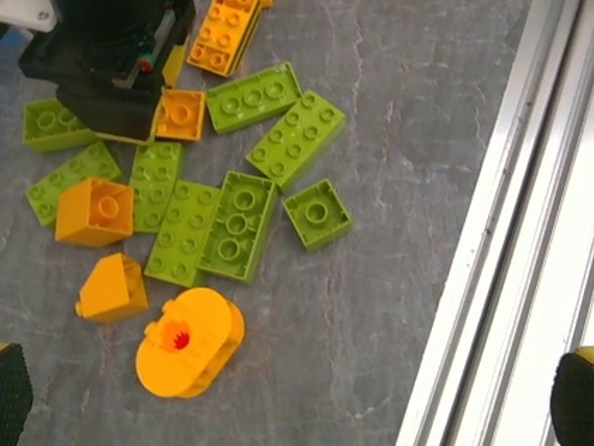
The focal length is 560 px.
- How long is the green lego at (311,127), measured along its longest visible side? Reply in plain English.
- The actual length of the green lego at (311,127) is close to 6.2 cm.
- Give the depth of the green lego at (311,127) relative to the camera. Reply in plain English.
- Along the camera's viewing axis, the green lego at (311,127) is 35.7 cm out.
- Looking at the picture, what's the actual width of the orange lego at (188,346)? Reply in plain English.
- Side to side, the width of the orange lego at (188,346) is about 6.4 cm.
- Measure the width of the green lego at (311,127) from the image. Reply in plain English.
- The real-world width of the green lego at (311,127) is close to 3.4 cm.
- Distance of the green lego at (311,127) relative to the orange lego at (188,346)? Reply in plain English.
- The estimated distance from the green lego at (311,127) to the orange lego at (188,346) is 15.1 cm.
